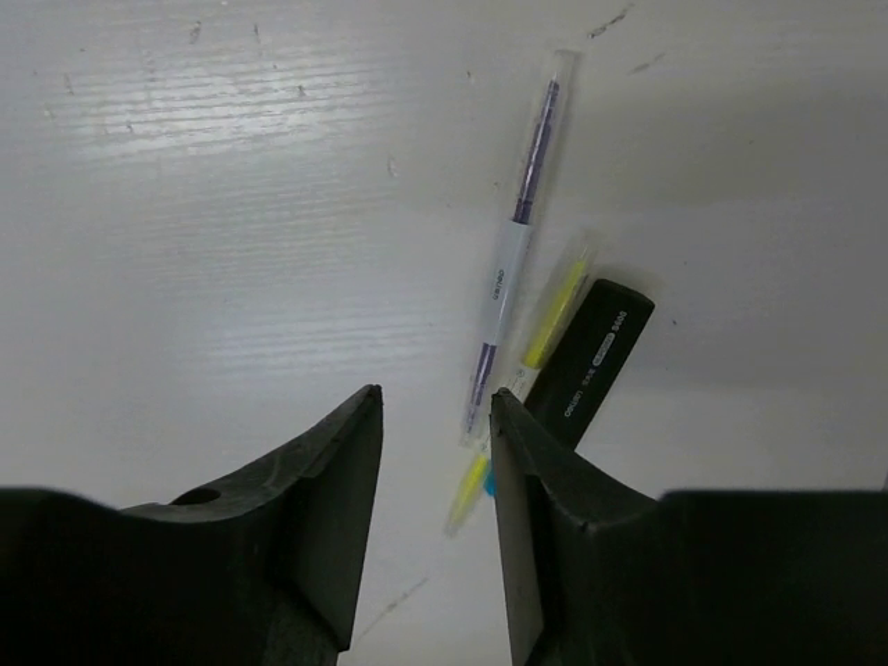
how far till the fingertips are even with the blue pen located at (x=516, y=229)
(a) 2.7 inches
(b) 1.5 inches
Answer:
a
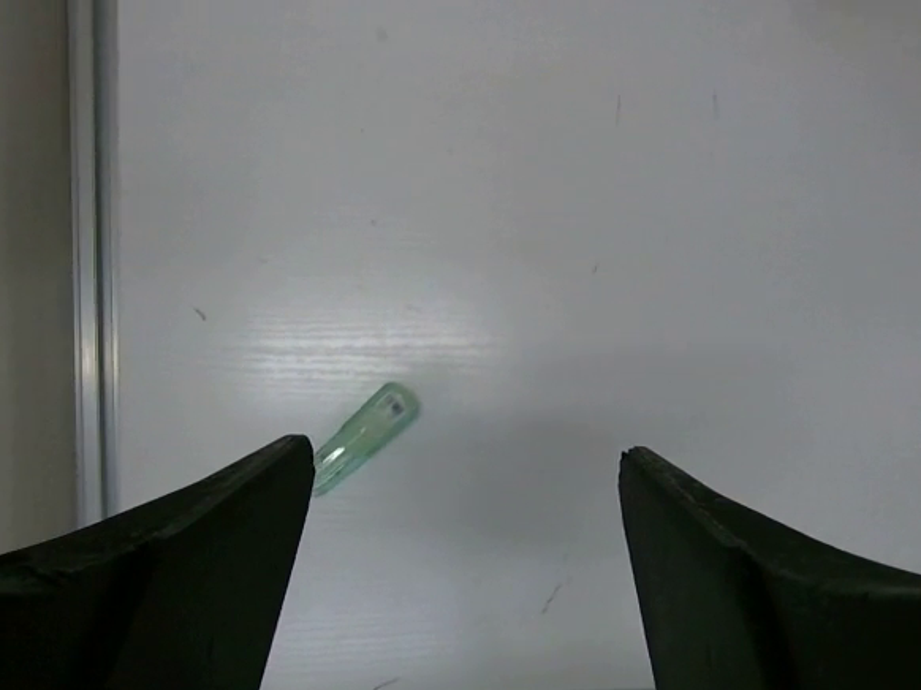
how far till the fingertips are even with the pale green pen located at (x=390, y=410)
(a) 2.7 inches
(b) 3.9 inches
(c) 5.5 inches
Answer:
c
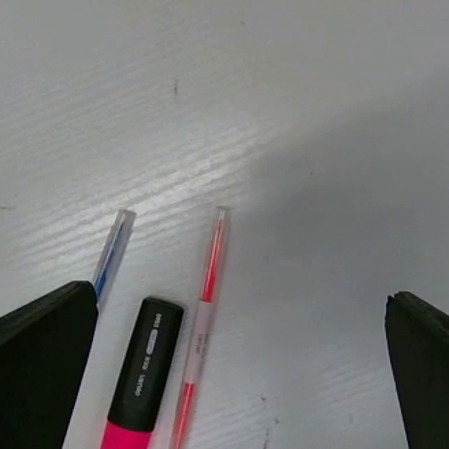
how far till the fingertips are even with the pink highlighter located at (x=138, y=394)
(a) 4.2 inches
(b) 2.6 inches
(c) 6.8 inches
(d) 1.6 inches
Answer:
d
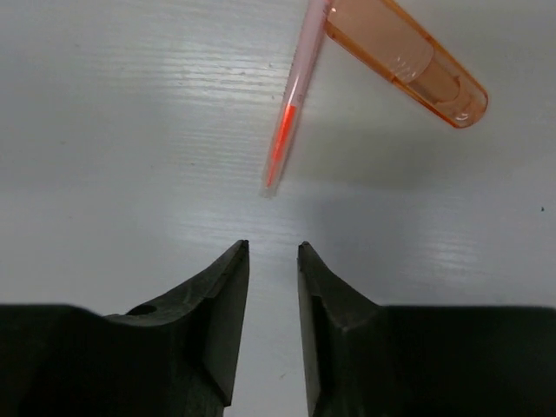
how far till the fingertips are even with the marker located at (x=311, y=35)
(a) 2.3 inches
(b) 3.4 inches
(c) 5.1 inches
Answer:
b
